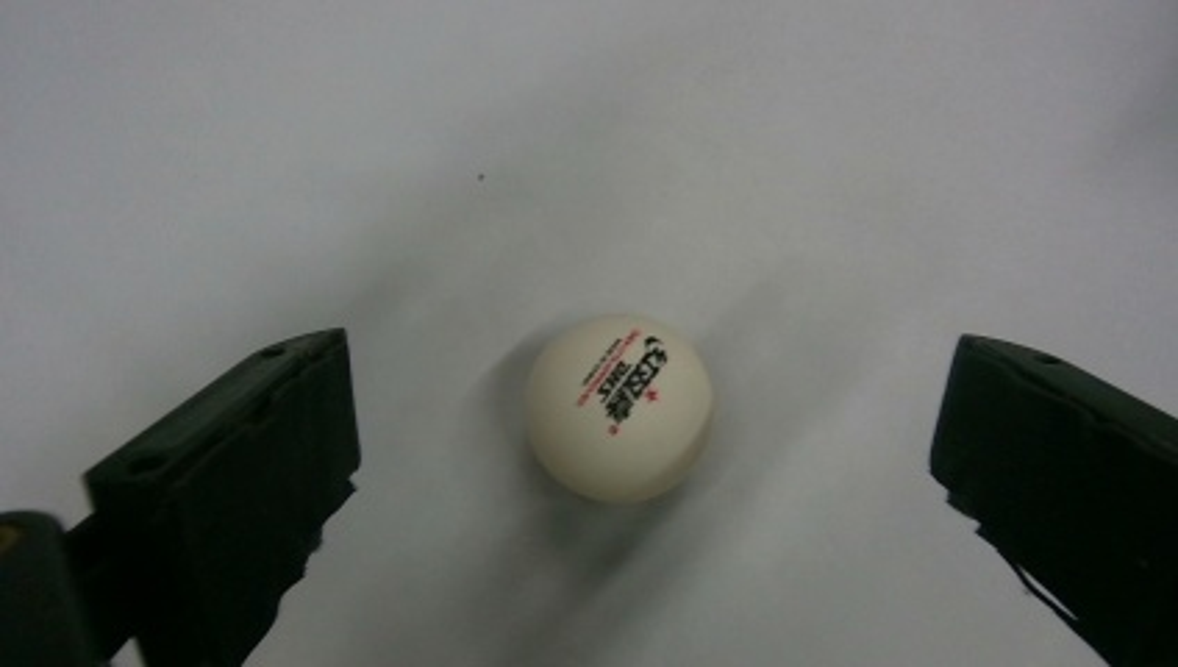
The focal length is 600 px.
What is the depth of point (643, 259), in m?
0.159
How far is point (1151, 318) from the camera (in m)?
0.169
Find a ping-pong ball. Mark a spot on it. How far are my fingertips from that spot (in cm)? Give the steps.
Where the fingertips would meet: at (643, 368), depth ≈ 11.2 cm
Ping-pong ball: at (620, 384), depth ≈ 11.2 cm
Forward = object depth - fingertip depth = 11.2 - 11.2 = 0.0 cm
Right of the fingertips ≈ -0.4 cm
Down from the fingertips ≈ 0.3 cm
Distance = √(forward² + right² + down²) = √(0.0² + (-0.4)² + 0.3²) = 0.5 cm
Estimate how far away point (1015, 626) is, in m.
0.148
